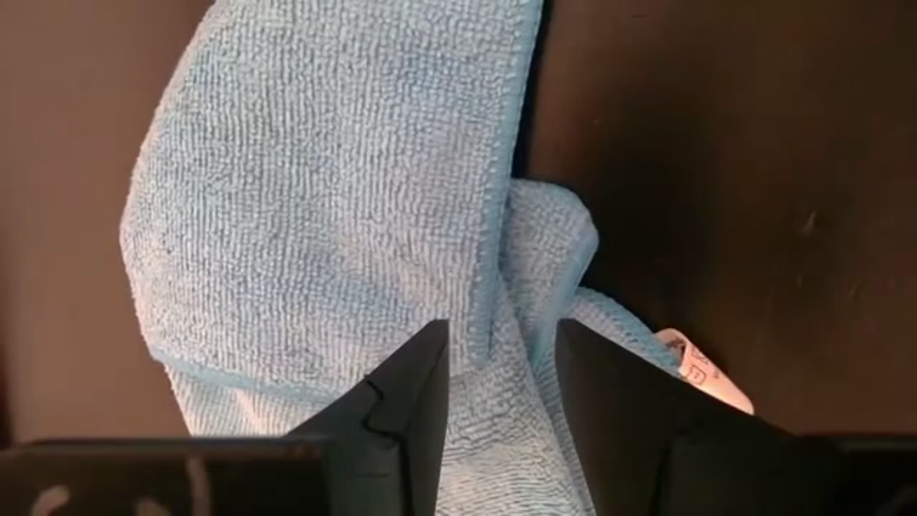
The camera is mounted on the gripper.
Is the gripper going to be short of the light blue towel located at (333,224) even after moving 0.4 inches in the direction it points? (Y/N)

Y.

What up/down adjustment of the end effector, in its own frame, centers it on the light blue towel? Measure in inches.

Up by 0.9 inches.

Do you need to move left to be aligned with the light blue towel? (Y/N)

Y.

